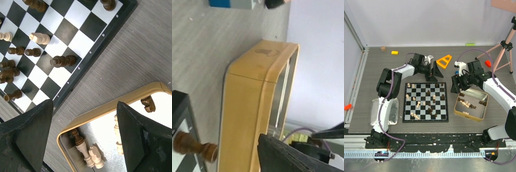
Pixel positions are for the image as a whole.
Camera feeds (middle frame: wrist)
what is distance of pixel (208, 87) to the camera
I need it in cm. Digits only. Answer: 25.9
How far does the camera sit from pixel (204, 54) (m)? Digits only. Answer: 0.234
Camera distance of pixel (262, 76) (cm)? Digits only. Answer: 29.5
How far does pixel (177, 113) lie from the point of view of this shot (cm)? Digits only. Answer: 17.3
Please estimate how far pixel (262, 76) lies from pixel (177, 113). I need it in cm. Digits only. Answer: 13.8
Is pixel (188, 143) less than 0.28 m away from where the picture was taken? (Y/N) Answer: Y
